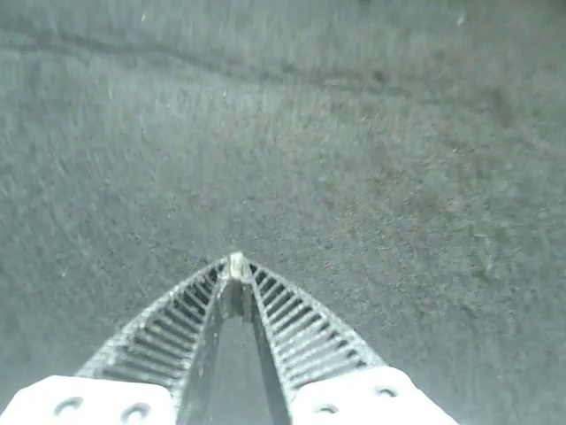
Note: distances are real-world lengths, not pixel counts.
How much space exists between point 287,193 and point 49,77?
99mm

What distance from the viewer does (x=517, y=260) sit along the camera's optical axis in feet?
0.55

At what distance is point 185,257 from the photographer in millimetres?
141

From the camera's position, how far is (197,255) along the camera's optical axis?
0.14 meters

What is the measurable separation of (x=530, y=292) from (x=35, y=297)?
7.32 inches

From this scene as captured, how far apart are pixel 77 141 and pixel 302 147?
84 millimetres

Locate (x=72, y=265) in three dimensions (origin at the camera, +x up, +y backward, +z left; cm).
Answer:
(-1.9, -13.5, 6.8)

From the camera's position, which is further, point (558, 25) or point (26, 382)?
point (558, 25)

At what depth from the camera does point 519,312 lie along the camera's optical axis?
0.532 ft

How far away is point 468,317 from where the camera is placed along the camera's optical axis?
158 mm

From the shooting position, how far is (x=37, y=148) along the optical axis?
142mm

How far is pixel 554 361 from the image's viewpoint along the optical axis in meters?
0.16

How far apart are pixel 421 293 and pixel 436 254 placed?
1.7 cm

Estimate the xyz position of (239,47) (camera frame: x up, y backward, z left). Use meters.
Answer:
(0.066, -0.165, 0.015)

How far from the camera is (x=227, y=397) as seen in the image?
13.1 centimetres

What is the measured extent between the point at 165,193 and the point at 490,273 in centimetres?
13.3

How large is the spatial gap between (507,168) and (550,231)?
0.03m

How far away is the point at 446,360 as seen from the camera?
0.15 metres

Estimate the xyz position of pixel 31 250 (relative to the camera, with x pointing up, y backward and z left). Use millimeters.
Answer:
(-14, -134, 82)
